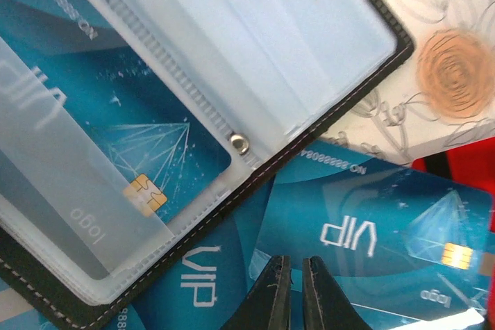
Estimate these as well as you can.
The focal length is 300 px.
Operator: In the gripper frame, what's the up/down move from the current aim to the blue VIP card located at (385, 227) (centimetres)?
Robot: Up 0.3 cm.
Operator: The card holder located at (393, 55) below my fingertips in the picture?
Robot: No.
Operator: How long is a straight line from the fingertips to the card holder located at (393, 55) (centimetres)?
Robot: Approximately 8.4 cm.
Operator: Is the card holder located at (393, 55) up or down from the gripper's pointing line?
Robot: Up.
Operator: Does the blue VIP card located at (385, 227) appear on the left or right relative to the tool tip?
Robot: Right.
